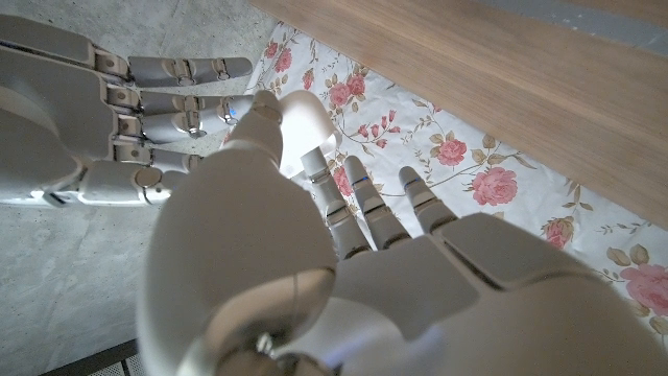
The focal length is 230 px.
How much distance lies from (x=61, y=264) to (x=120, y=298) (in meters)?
0.33

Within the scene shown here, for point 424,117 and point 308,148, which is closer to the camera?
point 308,148

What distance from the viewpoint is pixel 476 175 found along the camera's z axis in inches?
15.93

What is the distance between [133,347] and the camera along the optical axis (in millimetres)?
1221

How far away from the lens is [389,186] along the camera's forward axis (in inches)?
19.54

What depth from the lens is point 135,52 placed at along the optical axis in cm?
60.4

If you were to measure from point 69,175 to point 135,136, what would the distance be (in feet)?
0.16

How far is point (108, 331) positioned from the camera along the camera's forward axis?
3.541 ft

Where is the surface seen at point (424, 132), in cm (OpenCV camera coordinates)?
(19.1, -11.2, 46.4)

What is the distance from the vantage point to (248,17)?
74.5 cm

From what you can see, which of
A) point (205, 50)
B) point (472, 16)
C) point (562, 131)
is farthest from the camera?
point (205, 50)

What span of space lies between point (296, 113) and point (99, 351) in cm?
163.3

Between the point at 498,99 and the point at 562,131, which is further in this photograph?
the point at 498,99

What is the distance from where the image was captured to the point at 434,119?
453mm

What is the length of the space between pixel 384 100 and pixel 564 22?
1.208ft

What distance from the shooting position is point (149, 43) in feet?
2.02

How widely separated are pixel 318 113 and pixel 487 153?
380 mm

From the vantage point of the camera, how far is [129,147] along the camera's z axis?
17.2cm

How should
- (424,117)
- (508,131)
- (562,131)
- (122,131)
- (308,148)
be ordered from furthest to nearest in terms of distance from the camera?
1. (424,117)
2. (508,131)
3. (562,131)
4. (122,131)
5. (308,148)

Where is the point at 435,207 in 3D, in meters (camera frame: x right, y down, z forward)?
(0.059, 0.007, 0.128)

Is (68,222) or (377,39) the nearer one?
(377,39)

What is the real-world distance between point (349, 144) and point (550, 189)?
365 mm

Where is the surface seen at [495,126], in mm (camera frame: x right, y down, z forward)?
(254, -93, 354)
